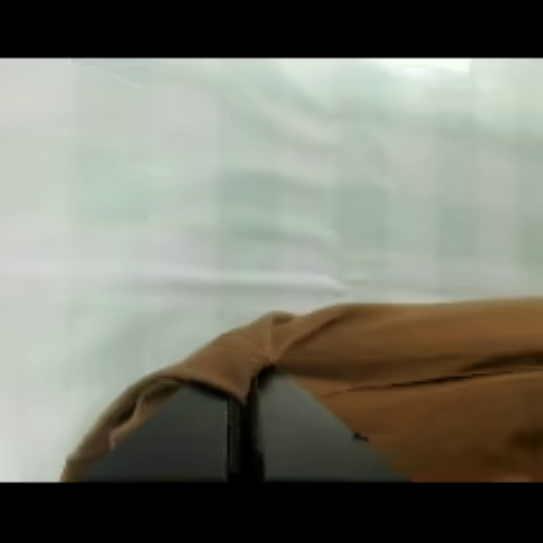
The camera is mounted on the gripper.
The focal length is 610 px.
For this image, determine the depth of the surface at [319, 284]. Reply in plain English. The range from the camera to the surface at [319, 284] is 35.9 centimeters.
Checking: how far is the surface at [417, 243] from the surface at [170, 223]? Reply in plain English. The Euclidean distance from the surface at [417, 243] to the surface at [170, 223] measures 16.9 centimeters.
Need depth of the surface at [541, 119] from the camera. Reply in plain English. The estimated depth of the surface at [541, 119] from the camera is 46.6 centimeters.
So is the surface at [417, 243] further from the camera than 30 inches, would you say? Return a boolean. false
